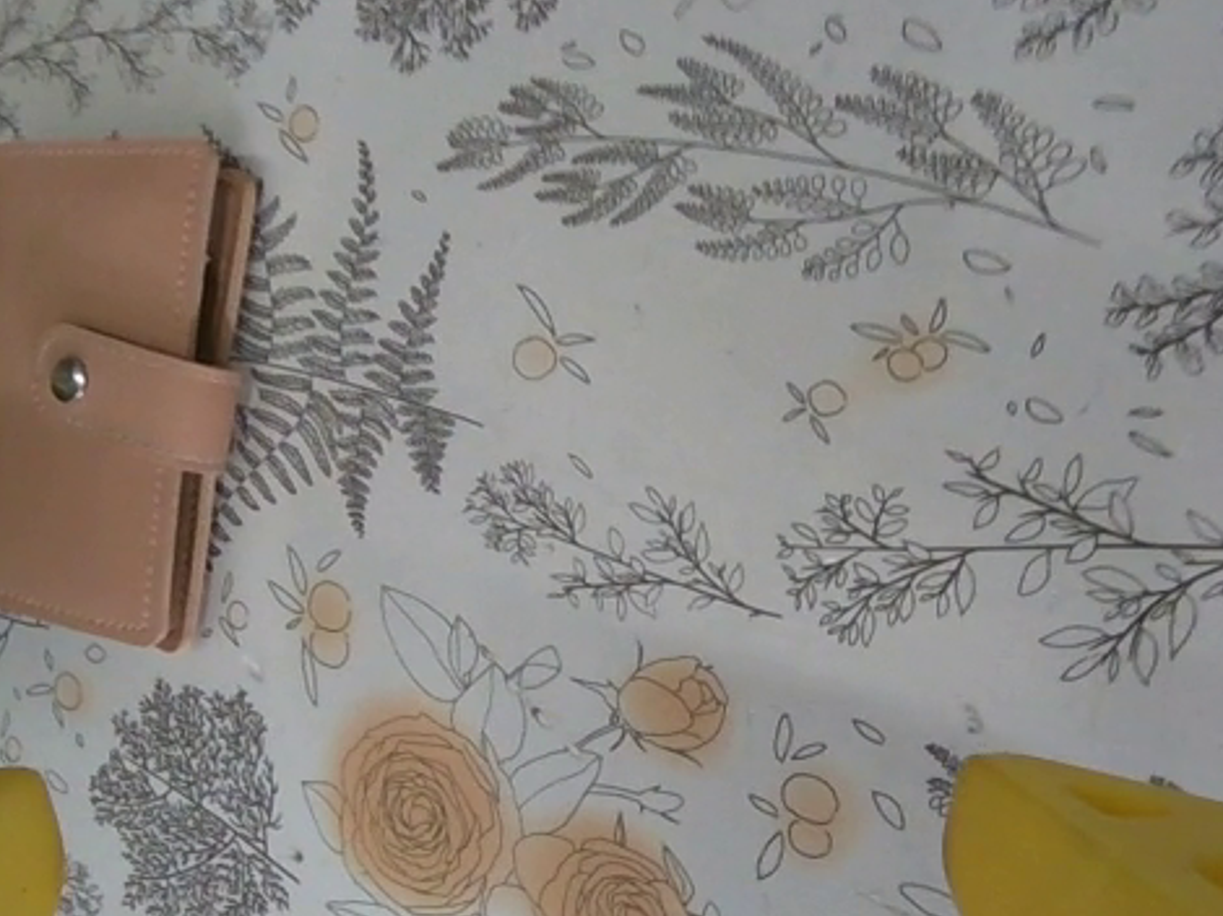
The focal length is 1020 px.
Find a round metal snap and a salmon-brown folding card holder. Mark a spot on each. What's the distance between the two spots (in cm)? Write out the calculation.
Round metal snap: pixel (71, 376), depth ≈ 21.0 cm
Salmon-brown folding card holder: pixel (94, 425), depth ≈ 20.8 cm
Offset across the image ≈ 1.2 cm
Depth offset = 21.0 − 20.8 = 0.2 cm
Total distance = √(offset across the image² + depth offset²) = √(1.2² + 0.2²) = 1.2 cm
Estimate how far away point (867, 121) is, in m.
0.160
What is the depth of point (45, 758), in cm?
24.5
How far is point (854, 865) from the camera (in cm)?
15.9
